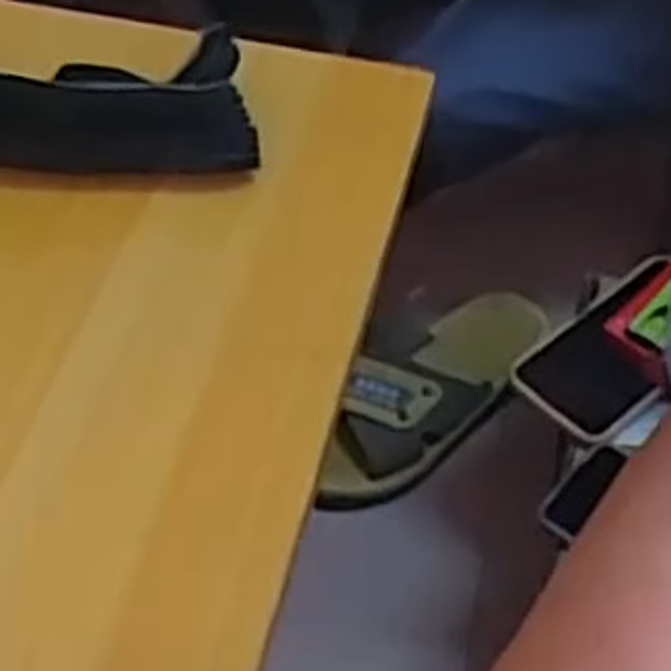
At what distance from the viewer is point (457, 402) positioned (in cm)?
100.3

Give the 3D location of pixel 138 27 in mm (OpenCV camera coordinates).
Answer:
(-89, -139, 574)

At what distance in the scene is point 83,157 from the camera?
49.9 centimetres

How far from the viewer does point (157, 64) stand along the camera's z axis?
584 mm

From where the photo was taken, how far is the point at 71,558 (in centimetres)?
40.1

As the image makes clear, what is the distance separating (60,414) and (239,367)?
0.063 meters

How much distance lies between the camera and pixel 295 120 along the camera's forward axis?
1.815 feet

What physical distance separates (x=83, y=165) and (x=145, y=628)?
0.192m

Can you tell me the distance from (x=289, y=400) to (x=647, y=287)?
487mm

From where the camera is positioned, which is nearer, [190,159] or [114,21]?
[190,159]

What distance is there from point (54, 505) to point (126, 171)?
151 mm

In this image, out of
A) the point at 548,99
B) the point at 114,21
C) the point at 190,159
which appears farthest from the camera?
the point at 548,99

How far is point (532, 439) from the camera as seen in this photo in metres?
1.006

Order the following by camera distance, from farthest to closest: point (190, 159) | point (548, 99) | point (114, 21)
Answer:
point (548, 99) → point (114, 21) → point (190, 159)

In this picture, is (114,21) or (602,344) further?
(602,344)

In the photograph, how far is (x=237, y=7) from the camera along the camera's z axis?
4.512 ft

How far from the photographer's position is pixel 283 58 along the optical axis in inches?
21.97

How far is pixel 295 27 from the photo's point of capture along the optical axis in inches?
55.78

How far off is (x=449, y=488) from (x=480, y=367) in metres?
0.132

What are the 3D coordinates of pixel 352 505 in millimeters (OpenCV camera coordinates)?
(13, 125, 981)

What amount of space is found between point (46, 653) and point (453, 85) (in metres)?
0.554

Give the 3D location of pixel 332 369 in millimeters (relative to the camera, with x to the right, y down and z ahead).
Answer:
(-1, 11, 455)
